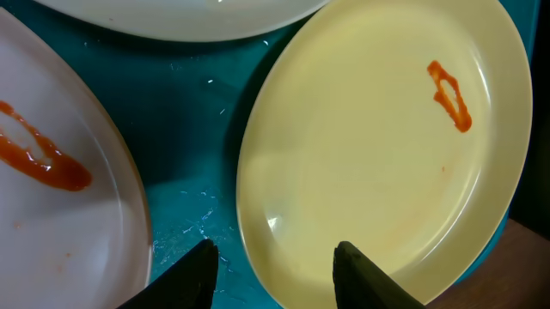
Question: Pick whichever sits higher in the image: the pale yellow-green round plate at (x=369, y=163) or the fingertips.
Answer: the pale yellow-green round plate at (x=369, y=163)

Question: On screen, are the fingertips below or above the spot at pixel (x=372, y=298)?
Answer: above

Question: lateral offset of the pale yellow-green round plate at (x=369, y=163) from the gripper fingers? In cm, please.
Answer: right by 5.3

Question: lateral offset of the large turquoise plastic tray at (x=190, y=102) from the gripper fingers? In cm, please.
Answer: left by 3.5

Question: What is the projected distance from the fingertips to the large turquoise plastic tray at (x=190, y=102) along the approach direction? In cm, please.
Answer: 4.4

